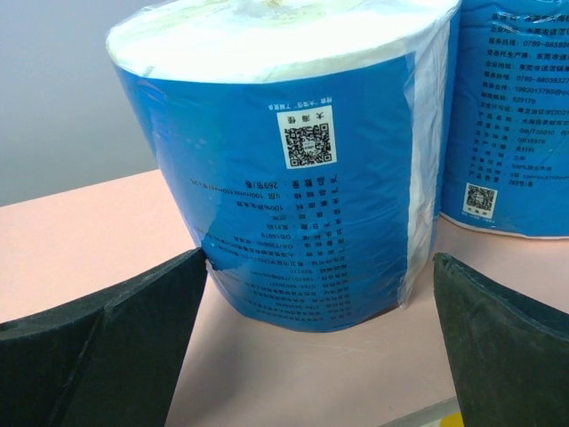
The gap from the gripper tips to the blue roll located at (303, 178) is around 0.055 m.
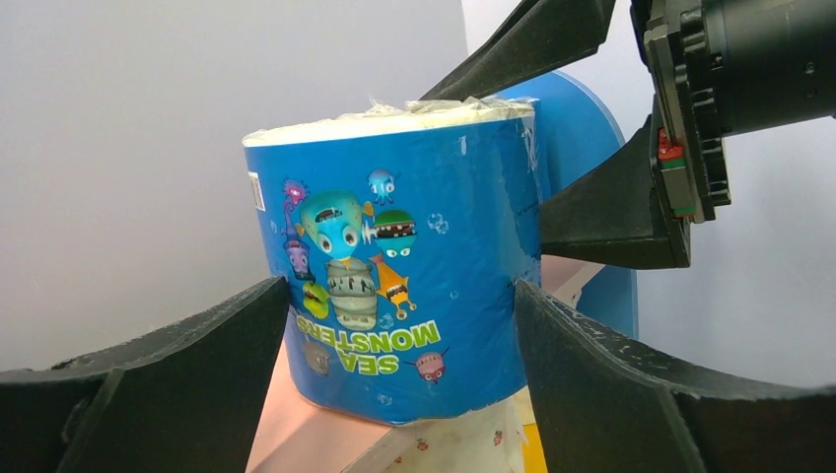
The gap from the gripper tips to the blue-wrapped roll located at (394, 197) is around 0.037 m.
